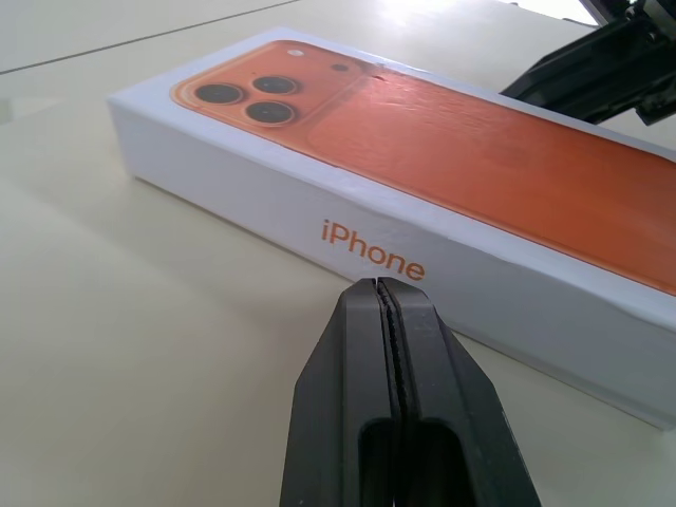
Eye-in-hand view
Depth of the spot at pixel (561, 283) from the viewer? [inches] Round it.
About 4 in.
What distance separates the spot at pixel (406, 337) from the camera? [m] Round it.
Maybe 0.07 m.
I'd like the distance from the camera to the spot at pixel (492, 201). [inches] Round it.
It's roughly 4 in from the lens.
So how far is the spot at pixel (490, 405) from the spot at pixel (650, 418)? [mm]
Close to 82 mm.
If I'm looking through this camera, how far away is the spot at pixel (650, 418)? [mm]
It's about 111 mm away.
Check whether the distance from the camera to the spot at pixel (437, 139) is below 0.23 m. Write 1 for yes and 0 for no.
1
